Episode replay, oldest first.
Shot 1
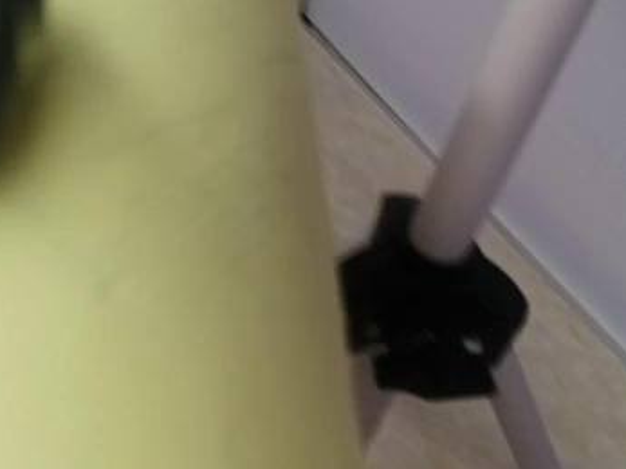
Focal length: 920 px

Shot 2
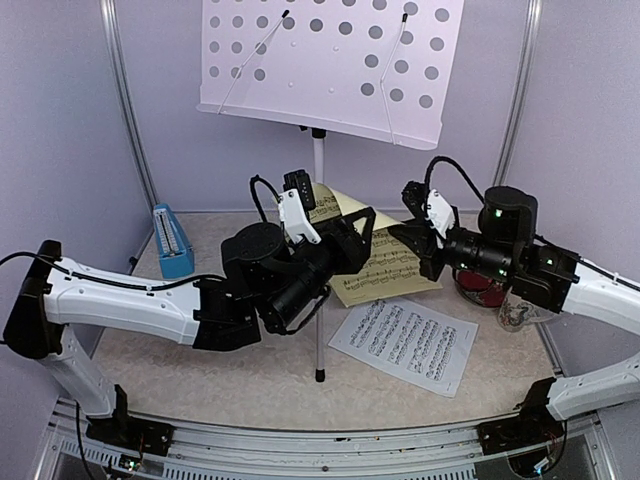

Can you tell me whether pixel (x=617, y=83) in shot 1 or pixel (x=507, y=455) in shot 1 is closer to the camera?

pixel (x=507, y=455) in shot 1

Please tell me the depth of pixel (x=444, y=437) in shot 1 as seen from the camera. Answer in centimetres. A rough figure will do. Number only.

55

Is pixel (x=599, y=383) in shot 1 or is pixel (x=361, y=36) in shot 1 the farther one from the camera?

pixel (x=361, y=36) in shot 1

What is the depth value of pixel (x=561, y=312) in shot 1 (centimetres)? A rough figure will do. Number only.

68

